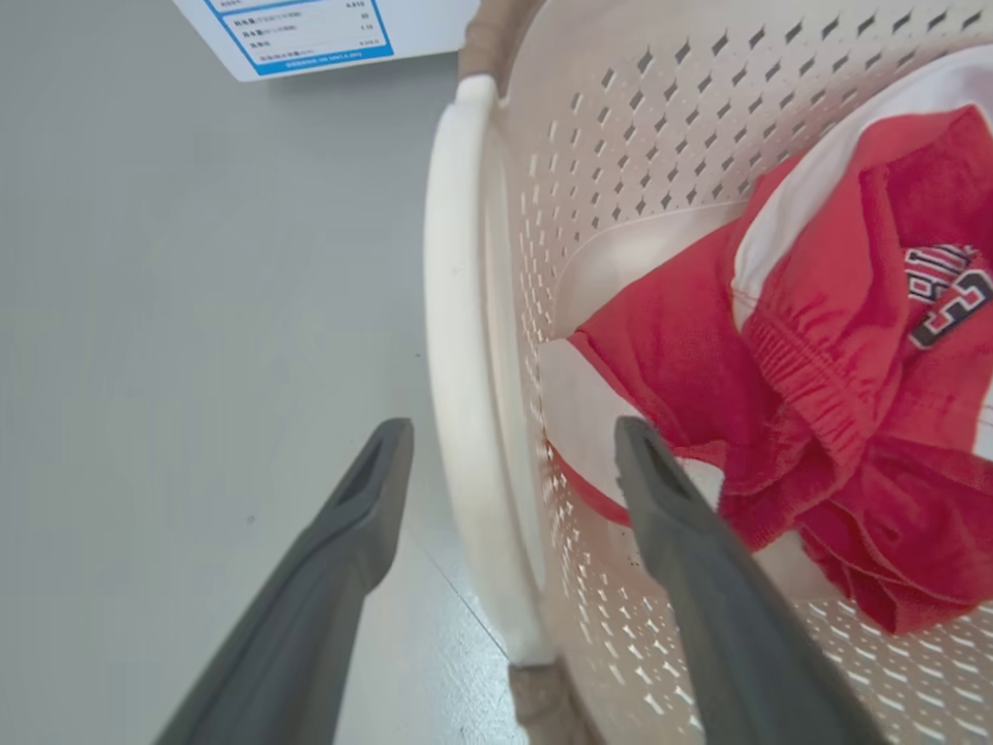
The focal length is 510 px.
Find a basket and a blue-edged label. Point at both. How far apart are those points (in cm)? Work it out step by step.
Basket: pixel (636, 101), depth ≈ 17.2 cm
Blue-edged label: pixel (297, 34), depth ≈ 22.8 cm
Gap in the image plane ≈ 15.5 cm
Depth gap = 22.8 − 17.2 = 5.6 cm
Straight-line distance = √(gap in the image plane² + depth gap²) = √(15.5² + 5.6²) = 16.5 cm
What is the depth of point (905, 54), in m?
0.169
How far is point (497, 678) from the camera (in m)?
0.226
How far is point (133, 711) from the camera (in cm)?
23.7
